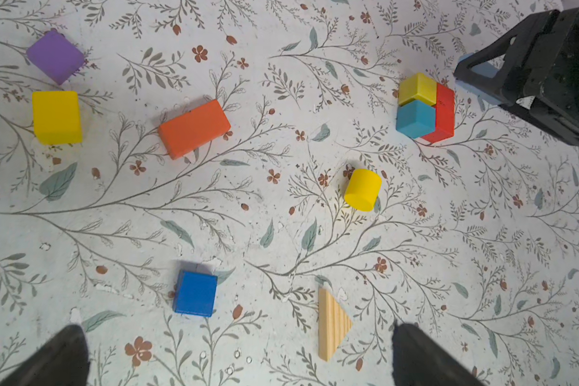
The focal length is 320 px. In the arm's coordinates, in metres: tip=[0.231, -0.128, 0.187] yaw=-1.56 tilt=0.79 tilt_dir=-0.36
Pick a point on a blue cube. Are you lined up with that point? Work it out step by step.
Blue cube: pixel (195, 296)
Spot straight below the gripper: (161, 286)
Error right in the picture ≈ 0.024 m
Error up in the picture ≈ -0.007 m
Picture right, in the arm's axes = (cos(yaw), sin(yaw)) = (cos(-1.56), sin(-1.56)) = (0.011, -1.000)
Picture up, in the arm's axes = (-sin(yaw), cos(yaw)) = (1.000, 0.011)
Move = error right × picture right + error up × picture up = 0.024 × (0.011, -1.000) + (-0.007) × (1.000, 0.011) = (-0.007, -0.024) m
New position = tip + move = (0.231, -0.128) + (-0.007, -0.024) = (0.224, -0.152) m
Distance to move = √((-0.007)² + (-0.024)²) = 0.025 m
Lined up (within 0.02 m)? 0.025 ≥ 0.02, so no
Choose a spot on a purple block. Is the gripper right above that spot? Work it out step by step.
Purple block: pixel (54, 54)
Spot straight below the gripper: (161, 286)
Error right in the picture ≈ -0.096 m
Error up in the picture ≈ 0.169 m
Picture right, in the arm's axes = (cos(yaw), sin(yaw)) = (cos(-1.56), sin(-1.56)) = (0.011, -1.000)
Picture up, in the arm's axes = (-sin(yaw), cos(yaw)) = (1.000, 0.011)
Move = error right × picture right + error up × picture up = -0.096 × (0.011, -1.000) + 0.169 × (1.000, 0.011) = (0.168, 0.098) m
New position = tip + move = (0.231, -0.128) + (0.168, 0.098) = (0.399, -0.030) m
Distance to move = √(0.168² + 0.098²) = 0.194 m
Lined up (within 0.02 m)? 0.194 ≥ 0.02, so no
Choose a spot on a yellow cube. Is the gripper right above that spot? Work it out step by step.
Yellow cube: pixel (57, 120)
Spot straight below the gripper: (161, 286)
Error right in the picture ≈ -0.085 m
Error up in the picture ≈ 0.112 m
Picture right, in the arm's axes = (cos(yaw), sin(yaw)) = (cos(-1.56), sin(-1.56)) = (0.011, -1.000)
Picture up, in the arm's axes = (-sin(yaw), cos(yaw)) = (1.000, 0.011)
Move = error right × picture right + error up × picture up = -0.085 × (0.011, -1.000) + 0.112 × (1.000, 0.011) = (0.111, 0.086) m
New position = tip + move = (0.231, -0.128) + (0.111, 0.086) = (0.342, -0.042) m
Distance to move = √(0.111² + 0.086²) = 0.140 m
Lined up (within 0.02 m)? 0.140 ≥ 0.02, so no
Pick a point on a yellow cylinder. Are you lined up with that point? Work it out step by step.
Yellow cylinder: pixel (364, 184)
Spot straight below the gripper: (161, 286)
Error right in the picture ≈ 0.191 m
Error up in the picture ≈ 0.085 m
Picture right, in the arm's axes = (cos(yaw), sin(yaw)) = (cos(-1.56), sin(-1.56)) = (0.011, -1.000)
Picture up, in the arm's axes = (-sin(yaw), cos(yaw)) = (1.000, 0.011)
Move = error right × picture right + error up × picture up = 0.191 × (0.011, -1.000) + 0.085 × (1.000, 0.011) = (0.087, -0.190) m
New position = tip + move = (0.231, -0.128) + (0.087, -0.190) = (0.318, -0.318) m
Distance to move = √(0.087² + (-0.190)²) = 0.209 m
Lined up (within 0.02 m)? 0.209 ≥ 0.02, so no
